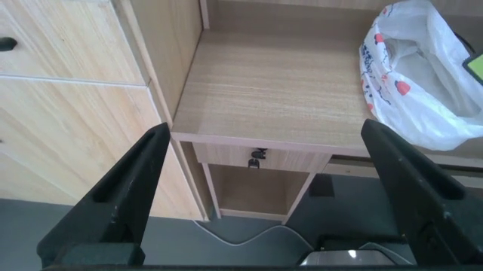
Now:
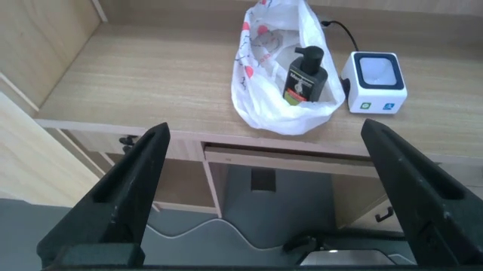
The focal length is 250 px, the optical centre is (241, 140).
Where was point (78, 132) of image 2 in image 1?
[201, 145]
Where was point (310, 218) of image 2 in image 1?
[373, 225]
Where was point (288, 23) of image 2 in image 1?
[403, 33]
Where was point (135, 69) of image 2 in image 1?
[257, 79]
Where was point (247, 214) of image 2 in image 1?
[309, 221]
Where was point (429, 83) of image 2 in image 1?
out of view
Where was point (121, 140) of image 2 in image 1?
[253, 154]
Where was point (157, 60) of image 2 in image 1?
[275, 70]
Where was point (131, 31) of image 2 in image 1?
[237, 39]
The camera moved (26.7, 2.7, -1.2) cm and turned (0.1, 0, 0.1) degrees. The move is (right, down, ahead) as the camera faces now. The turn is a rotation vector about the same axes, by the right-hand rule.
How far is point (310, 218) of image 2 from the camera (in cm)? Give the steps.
In image 1: (373, 225)
Lens distortion: small
Without the rotation = (373, 225) rotated by (-0.1, 0, -0.1) degrees = (373, 225)
Parallax in x = 373 - 310 = 63 px
Pixels from centre = 373 - 241 = 132 px
Depth = (focal length * move right - pixels from centre * move ahead) / parallax = (250 * 26.7 - 132 * (-1.2)) / 63 = (6675 - (-158.4)) / 63 = 6833.4 / 63 = 108.5 cm
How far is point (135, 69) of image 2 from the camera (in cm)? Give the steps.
In image 1: (257, 79)
Lens distortion: small
Without the rotation = (257, 79) rotated by (-0.1, 0, -0.1) degrees = (257, 79)
Parallax in x = 257 - 135 = 122 px
Pixels from centre = 257 - 241 = 16 px
Depth = (focal length * move right - pixels from centre * move ahead) / parallax = (250 * 26.7 - 16 * (-1.2)) / 122 = (6675 - (-19.2)) / 122 = 6694.2 / 122 = 54.9 cm
